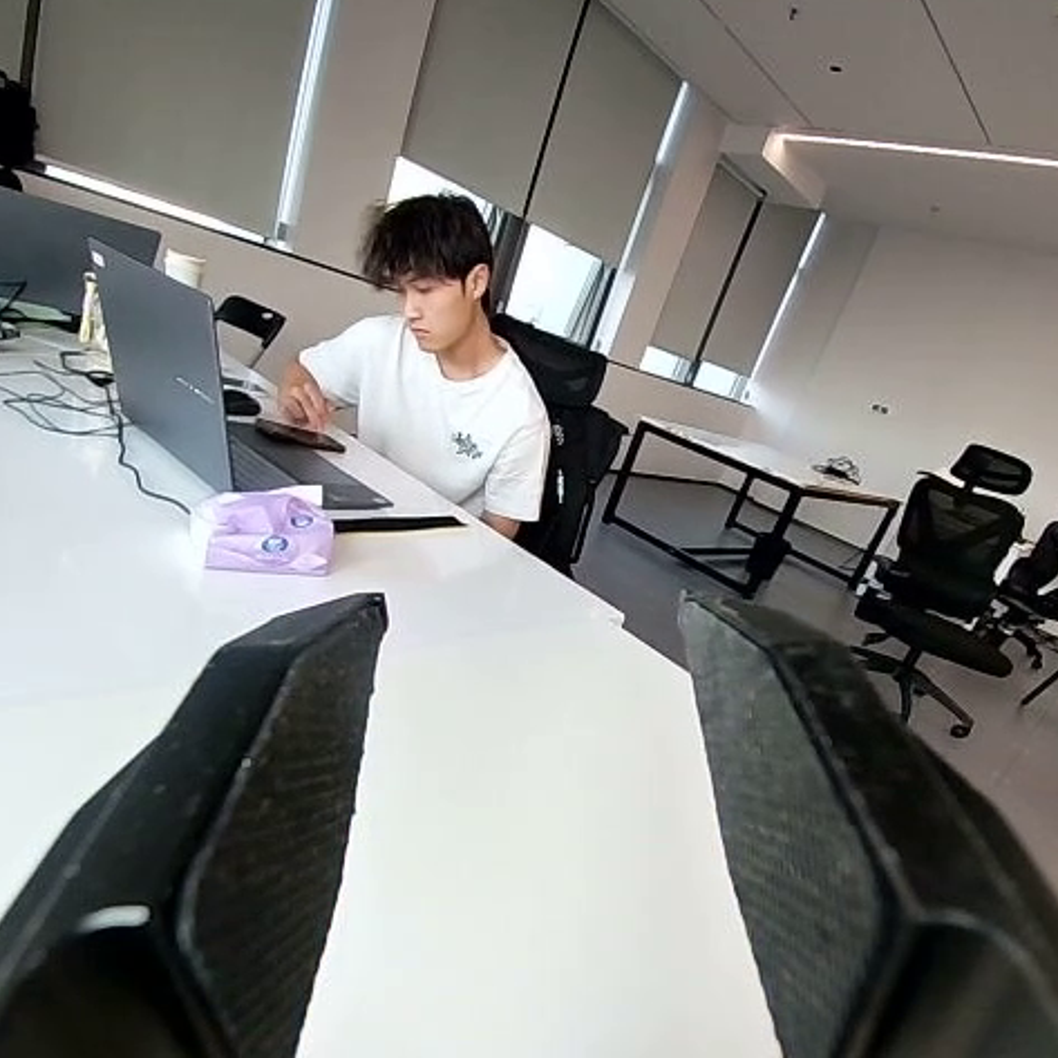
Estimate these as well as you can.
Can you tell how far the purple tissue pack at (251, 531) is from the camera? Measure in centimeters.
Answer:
64.6 cm from the camera.
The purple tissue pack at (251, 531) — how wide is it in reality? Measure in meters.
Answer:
The purple tissue pack at (251, 531): about 0.076 m.
